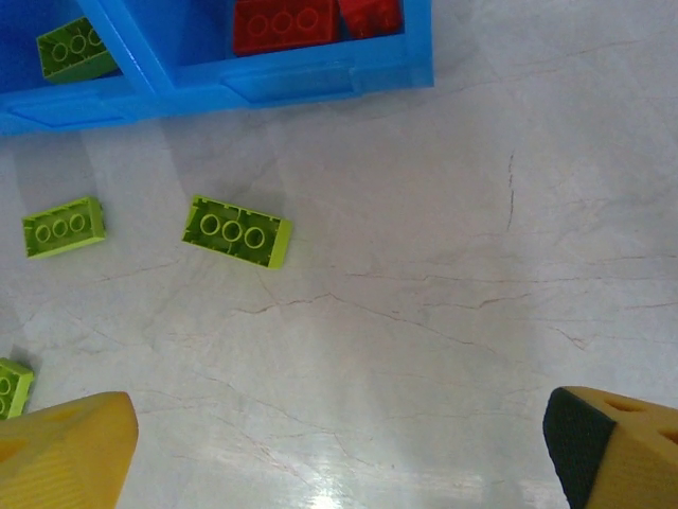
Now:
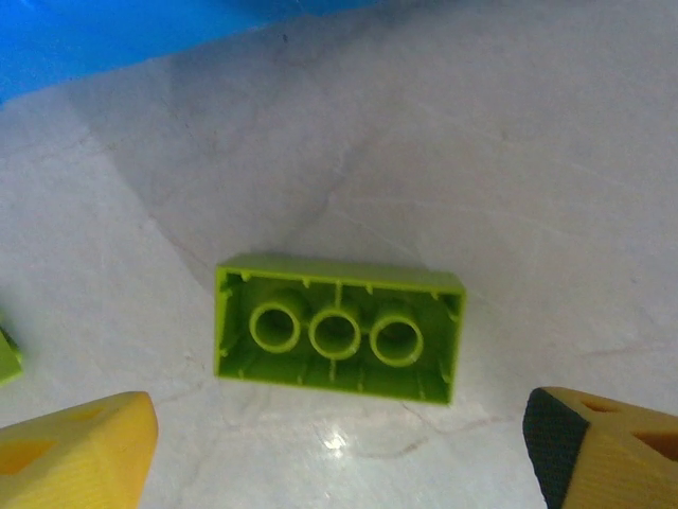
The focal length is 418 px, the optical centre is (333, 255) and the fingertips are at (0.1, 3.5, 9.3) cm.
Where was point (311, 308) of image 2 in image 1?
[226, 219]
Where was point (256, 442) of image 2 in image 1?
[196, 296]
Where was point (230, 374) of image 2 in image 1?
[187, 241]
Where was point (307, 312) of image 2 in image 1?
[224, 220]
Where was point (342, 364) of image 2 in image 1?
[232, 243]
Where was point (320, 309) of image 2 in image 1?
[229, 219]
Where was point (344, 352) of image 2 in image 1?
[234, 239]
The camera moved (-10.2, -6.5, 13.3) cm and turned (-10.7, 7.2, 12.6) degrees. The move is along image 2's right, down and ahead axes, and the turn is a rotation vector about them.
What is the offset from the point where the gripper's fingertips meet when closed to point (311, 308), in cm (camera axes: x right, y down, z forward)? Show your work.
In image 1: (226, 219)
Lens distortion: small
Corrected for the turn = (226, 219) rotated by (10.7, -7.2, -12.6) degrees = (149, 168)
Shift in x = 149 - 311 = -162 px
Pixels from centre = 149 - 333 = -184 px
Depth = (focal length * move right - pixels from centre * move ahead) / shift = (418 * (-10.2) - (-184) * 13.3) / (-162) = (-4263.6 - (-2447.2)) / (-162) = -1816.4 / (-162) = 11.2 cm
Right of the camera = (x - centre x) * depth / focal length = (311 - 333) * 11.2 / 418 = -0.6 cm
Down from the camera = (y - centre y) * depth / focal length = (308 - 255) * 11.2 / 418 = 1.4 cm
Offset = (right, down, depth) - fingertips = (-0.6, 1.4, 11.2) - (0.1, 3.5, 9.3) = (-0.7, -2.1, 1.9) cm
Would the fingertips close on that exact spot? no
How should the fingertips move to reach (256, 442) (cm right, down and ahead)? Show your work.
In image 1: (196, 296)
Lens distortion: small
Corrected for the turn = (196, 296) rotated by (10.7, -7.2, -12.6) degrees = (141, 254)
Shift in y = 254 - 442 = -188 px
Pixels from centre = 254 - 255 = -1 px
Depth = (focal length * move down - pixels from centre * move ahead) / shift = (418 * (-6.5) - (-1) * 13.3) / (-188) = (-2717 - (-13.3)) / (-188) = -2703.7 / (-188) = 14.4 cm
Right of the camera = (x - centre x) * depth / focal length = (256 - 333) * 14.4 / 418 = -2.7 cm
Down from the camera = (y - centre y) * depth / focal length = (442 - 255) * 14.4 / 418 = 6.4 cm
Offset = (right, down, depth) - fingertips = (-2.7, 6.4, 14.4) - (0.1, 3.5, 9.3) = (-2.8, 2.9, 5.1) cm
Would the fingertips close on that exact spot? no
